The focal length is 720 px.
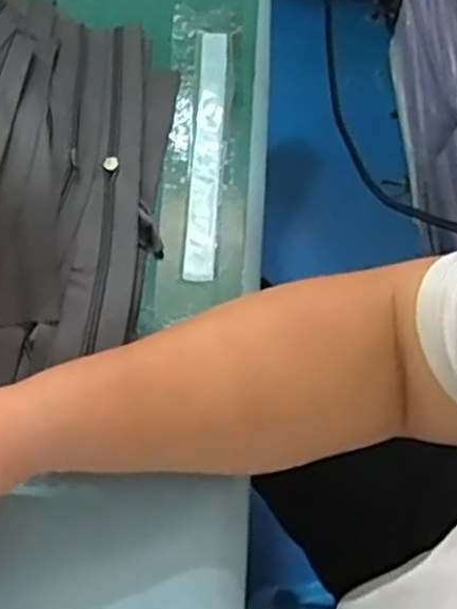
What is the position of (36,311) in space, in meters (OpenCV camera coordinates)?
(-0.113, 0.004, 0.416)

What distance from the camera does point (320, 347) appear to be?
0.369 m

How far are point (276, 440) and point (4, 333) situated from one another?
163 millimetres

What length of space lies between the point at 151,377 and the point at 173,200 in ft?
0.518

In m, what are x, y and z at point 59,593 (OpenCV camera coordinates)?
(-0.088, 0.147, 0.384)

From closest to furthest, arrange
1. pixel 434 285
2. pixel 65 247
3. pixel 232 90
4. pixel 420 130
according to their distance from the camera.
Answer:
pixel 434 285 < pixel 65 247 < pixel 232 90 < pixel 420 130

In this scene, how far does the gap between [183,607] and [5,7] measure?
405 mm

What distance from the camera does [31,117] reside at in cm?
42.7

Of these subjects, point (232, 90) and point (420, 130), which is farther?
point (420, 130)

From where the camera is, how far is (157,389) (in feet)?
1.171

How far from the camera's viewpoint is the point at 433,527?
22.83 inches

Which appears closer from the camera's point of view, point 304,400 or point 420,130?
point 304,400

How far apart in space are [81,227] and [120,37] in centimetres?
18.6

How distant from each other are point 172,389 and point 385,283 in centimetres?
12.5

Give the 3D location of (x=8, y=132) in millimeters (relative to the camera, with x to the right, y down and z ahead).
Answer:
(-129, -102, 403)

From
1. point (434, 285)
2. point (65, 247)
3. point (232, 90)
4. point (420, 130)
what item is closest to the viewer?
point (434, 285)

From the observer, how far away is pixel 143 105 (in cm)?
51.0

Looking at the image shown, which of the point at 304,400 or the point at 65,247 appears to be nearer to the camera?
the point at 304,400

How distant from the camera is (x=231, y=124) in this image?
0.510 meters

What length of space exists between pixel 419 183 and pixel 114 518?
1082 mm

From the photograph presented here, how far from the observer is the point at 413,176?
4.487 feet

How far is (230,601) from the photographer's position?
391 millimetres

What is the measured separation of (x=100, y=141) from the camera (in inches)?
18.76
